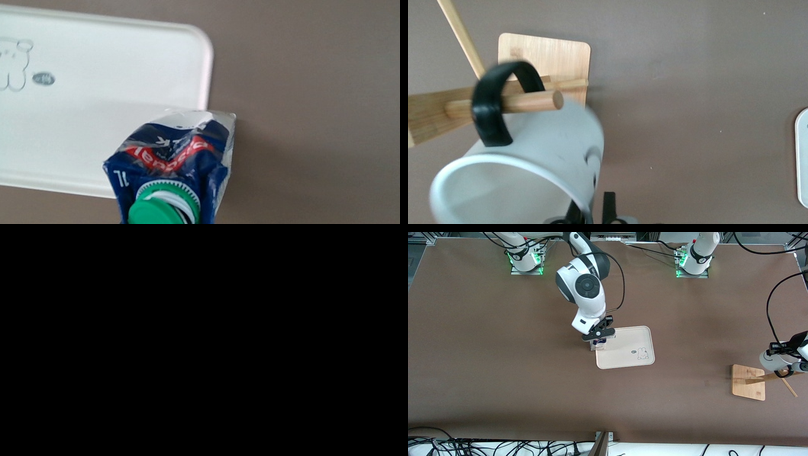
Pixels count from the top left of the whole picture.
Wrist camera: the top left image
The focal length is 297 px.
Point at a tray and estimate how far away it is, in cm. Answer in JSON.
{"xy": [97, 114], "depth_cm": 35.9}
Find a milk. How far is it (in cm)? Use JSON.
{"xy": [173, 160], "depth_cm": 14.2}
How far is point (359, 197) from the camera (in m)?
0.37
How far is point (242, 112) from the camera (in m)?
0.36
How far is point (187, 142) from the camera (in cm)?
15.5
